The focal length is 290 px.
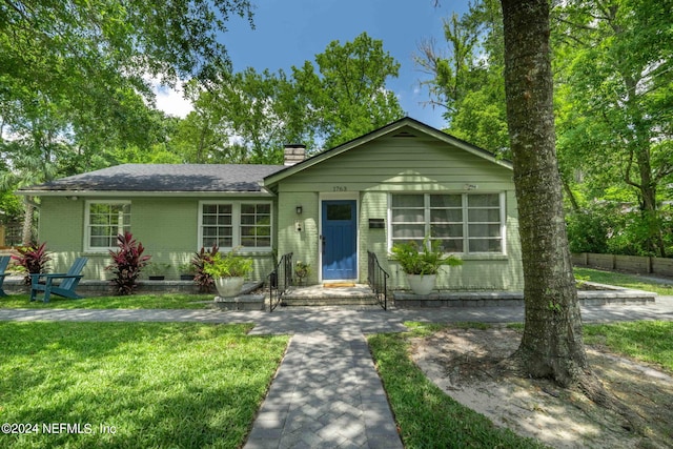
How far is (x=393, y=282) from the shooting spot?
8.19 metres

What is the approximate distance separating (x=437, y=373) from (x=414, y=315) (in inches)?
104

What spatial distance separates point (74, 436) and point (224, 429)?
118 centimetres

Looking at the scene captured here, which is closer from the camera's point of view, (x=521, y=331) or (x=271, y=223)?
(x=521, y=331)

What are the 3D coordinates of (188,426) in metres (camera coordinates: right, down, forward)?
(-1.22, 1.67, 2.42)

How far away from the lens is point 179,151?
28.9m

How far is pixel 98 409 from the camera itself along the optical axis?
2650mm

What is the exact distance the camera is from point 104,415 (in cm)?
257

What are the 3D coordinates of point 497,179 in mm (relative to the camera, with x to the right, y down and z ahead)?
(4573, -1281, 8273)

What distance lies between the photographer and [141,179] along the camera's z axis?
10.3 metres

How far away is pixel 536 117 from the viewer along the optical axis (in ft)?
10.3

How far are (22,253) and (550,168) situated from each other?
12819mm

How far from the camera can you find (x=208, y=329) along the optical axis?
5.11m

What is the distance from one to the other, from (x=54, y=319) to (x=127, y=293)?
8.93ft

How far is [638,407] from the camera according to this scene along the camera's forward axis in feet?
8.86

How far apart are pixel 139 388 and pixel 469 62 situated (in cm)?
2211

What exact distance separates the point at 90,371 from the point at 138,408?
4.40 ft

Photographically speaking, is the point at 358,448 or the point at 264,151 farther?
the point at 264,151

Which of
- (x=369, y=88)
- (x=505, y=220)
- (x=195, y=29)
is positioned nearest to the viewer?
(x=195, y=29)

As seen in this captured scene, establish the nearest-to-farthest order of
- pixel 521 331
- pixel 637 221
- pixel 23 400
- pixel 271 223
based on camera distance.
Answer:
pixel 23 400, pixel 521 331, pixel 271 223, pixel 637 221

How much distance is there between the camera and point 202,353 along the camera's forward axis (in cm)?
400

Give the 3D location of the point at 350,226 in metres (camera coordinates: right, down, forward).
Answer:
(0.41, 0.06, 8.51)

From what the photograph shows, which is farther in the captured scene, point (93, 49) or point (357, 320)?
point (93, 49)
